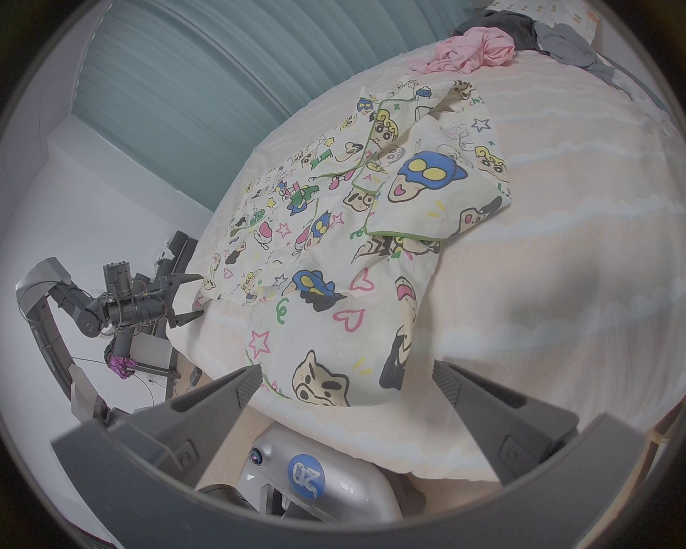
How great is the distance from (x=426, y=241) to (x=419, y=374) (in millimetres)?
89

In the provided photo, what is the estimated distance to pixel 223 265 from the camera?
317 millimetres

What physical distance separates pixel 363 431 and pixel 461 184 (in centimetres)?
18.7

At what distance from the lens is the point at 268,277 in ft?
0.749

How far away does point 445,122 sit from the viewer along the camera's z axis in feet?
0.579

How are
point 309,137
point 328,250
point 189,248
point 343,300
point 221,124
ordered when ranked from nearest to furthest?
point 343,300 < point 328,250 < point 309,137 < point 221,124 < point 189,248

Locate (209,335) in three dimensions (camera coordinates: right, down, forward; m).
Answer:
(-0.254, 0.116, 0.298)

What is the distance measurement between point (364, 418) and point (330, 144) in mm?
400

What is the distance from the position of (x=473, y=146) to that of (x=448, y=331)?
0.180 metres

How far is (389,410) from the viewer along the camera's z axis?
0.354ft

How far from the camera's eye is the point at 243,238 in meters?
0.329

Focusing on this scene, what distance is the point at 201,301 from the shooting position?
1.155 ft

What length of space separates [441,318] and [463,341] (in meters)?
0.021

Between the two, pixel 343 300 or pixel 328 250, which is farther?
pixel 328 250

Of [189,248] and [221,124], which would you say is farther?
[189,248]

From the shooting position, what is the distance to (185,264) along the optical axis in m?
1.696

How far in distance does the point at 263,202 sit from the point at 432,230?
0.395m

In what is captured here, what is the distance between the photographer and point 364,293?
143 mm

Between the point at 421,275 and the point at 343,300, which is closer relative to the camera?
the point at 421,275

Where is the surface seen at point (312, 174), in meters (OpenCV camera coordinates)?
(-0.052, -0.174, 0.297)

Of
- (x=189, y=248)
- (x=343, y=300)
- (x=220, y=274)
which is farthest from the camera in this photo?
(x=189, y=248)

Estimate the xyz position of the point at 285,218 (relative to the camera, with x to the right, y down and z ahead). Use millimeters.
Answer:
(-87, -87, 270)

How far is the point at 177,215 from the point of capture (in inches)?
65.26
